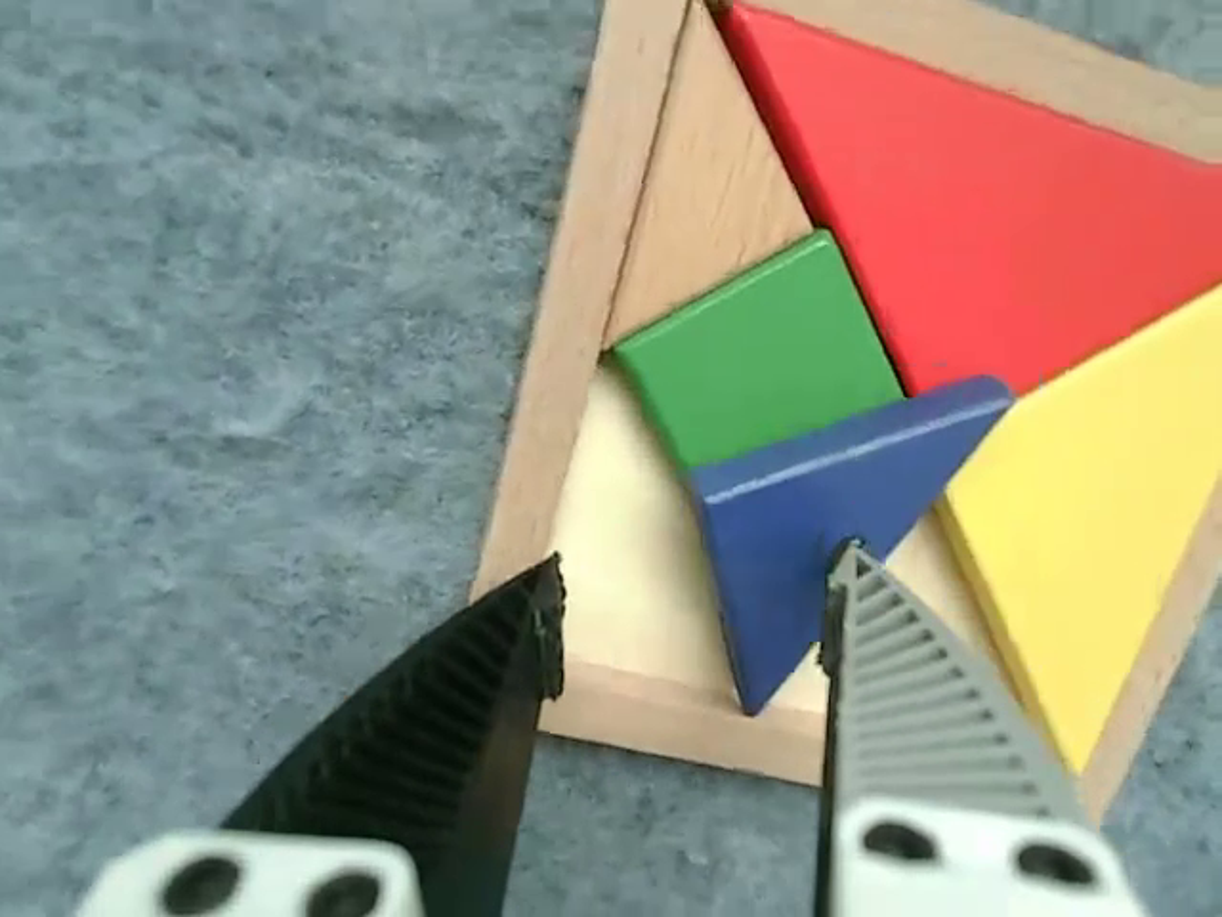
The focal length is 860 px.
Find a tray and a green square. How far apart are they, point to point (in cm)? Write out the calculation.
Tray: pixel (575, 363), depth ≈ 12.9 cm
Green square: pixel (764, 356), depth ≈ 12.7 cm
Difference across the image ≈ 2.8 cm
Depth difference = 12.9 - 12.7 = 0.2 cm
Straight-line distance = sqrt(difference across the image^2 + depth difference^2) = sqrt(2.8^2 + 0.2^2) = 2.8 cm
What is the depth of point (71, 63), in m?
0.119
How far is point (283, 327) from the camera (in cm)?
13.0
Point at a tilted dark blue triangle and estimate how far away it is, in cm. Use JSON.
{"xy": [821, 505], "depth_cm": 12.8}
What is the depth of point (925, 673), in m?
0.098
